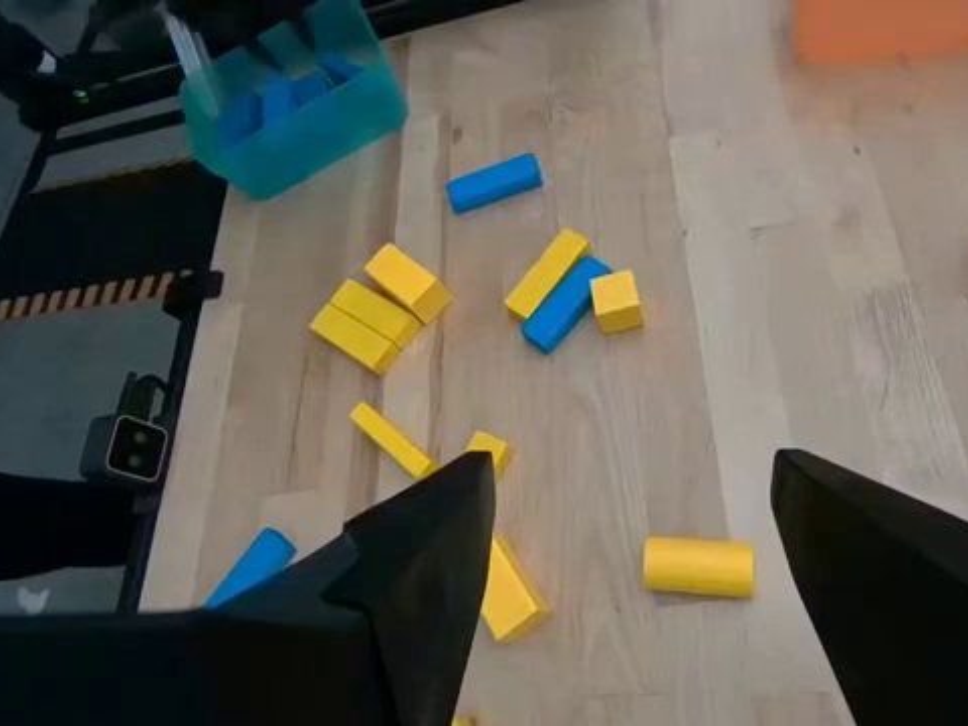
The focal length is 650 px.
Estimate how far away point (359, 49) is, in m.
0.61
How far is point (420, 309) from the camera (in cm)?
48.7
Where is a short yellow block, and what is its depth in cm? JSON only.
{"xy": [396, 271], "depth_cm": 49.3}
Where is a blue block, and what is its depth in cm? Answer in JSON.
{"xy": [507, 178], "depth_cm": 52.3}
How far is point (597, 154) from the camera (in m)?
0.53
